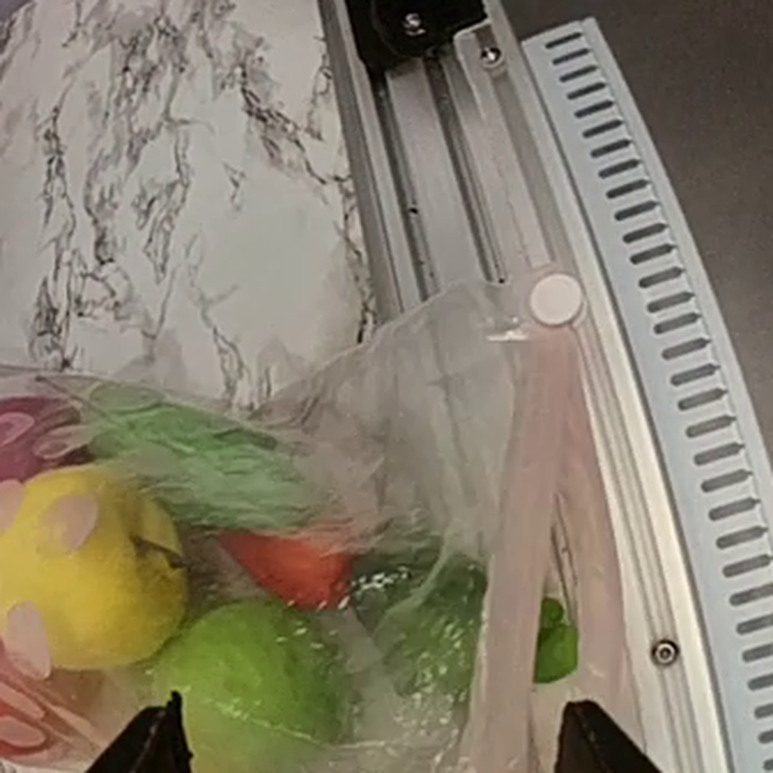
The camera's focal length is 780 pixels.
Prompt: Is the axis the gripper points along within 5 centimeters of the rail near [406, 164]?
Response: yes

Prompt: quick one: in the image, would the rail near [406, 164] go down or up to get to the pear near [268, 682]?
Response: down

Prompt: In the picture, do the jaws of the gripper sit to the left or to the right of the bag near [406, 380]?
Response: left

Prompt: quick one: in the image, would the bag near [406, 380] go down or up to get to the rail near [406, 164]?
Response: up

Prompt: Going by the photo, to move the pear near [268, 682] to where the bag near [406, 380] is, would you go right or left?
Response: right

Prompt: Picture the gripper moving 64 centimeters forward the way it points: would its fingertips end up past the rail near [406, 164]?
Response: yes

